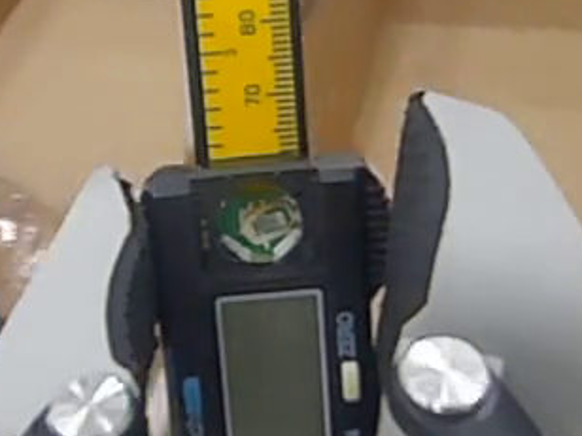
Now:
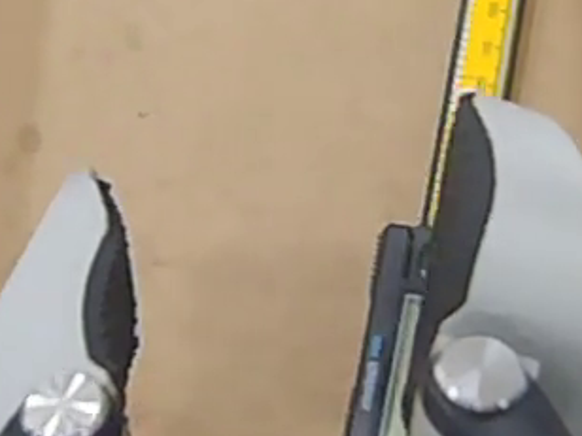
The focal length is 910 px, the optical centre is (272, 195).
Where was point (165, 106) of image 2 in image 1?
hidden
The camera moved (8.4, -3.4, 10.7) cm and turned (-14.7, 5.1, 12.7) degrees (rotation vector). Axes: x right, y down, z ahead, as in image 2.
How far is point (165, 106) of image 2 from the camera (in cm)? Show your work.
In image 1: hidden, so can't triangulate
Depth by eye ≈ 25.6 cm
